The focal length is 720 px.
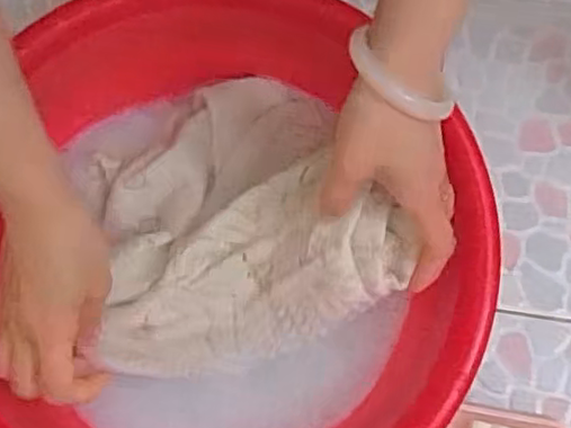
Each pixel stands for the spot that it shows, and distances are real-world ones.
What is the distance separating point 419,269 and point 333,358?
0.11 m

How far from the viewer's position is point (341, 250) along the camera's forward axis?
0.46 metres

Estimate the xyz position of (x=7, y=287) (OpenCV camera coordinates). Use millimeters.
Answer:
(-169, 45, 441)

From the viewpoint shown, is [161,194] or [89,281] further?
[161,194]

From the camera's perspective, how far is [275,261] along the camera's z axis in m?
0.50

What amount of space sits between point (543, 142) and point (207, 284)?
321mm

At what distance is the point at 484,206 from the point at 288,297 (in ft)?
0.48

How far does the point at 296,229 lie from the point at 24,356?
7.48 inches

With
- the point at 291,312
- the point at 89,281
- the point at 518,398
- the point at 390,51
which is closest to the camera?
the point at 390,51

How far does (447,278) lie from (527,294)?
149 millimetres

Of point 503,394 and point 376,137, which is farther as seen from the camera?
point 503,394

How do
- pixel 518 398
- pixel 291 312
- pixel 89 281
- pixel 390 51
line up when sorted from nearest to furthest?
pixel 390 51 → pixel 89 281 → pixel 291 312 → pixel 518 398

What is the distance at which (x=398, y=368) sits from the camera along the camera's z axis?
1.644 feet

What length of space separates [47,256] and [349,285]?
0.19 meters

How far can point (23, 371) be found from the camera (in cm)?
44.8

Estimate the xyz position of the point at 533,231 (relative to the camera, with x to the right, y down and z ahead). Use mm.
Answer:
(208, 15, 596)

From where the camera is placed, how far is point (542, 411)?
0.57 meters

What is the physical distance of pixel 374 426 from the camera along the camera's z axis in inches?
18.22

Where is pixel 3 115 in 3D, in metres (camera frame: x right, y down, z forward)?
(-0.152, -0.053, 0.392)

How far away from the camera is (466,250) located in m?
0.46

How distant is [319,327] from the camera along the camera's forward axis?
0.49 metres

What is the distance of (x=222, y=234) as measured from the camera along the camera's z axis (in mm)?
500

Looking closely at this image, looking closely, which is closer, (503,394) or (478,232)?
(478,232)
